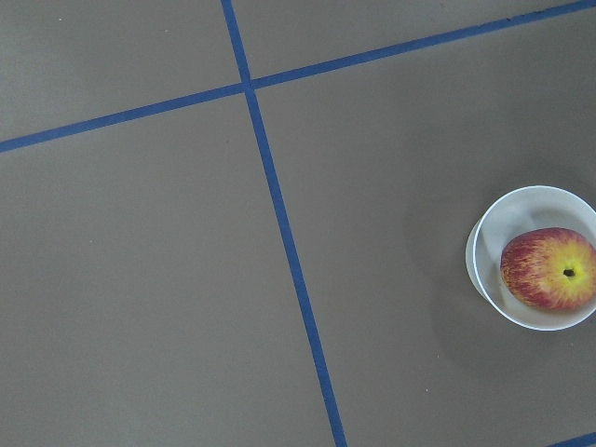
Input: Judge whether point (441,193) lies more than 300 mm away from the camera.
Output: Yep
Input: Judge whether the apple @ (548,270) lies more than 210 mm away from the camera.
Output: Yep
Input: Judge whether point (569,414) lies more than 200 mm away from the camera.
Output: Yep
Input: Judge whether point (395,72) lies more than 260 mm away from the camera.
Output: Yep
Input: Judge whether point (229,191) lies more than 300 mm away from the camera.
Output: Yep
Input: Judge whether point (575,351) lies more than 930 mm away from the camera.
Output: Nope
